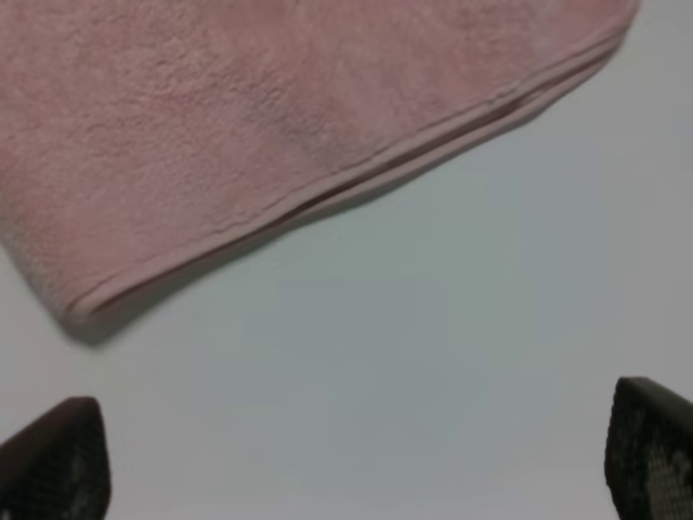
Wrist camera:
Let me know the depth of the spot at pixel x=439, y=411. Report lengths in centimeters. Approx. 30.9cm
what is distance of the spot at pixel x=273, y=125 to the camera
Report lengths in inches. Approx. 10.9in
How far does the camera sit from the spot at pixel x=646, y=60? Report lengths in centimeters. Approx. 35.3cm
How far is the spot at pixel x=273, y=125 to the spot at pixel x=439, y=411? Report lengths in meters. Approx. 0.150m
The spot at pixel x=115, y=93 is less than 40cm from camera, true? Yes
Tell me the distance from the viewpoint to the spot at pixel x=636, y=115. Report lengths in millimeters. Approx. 349mm
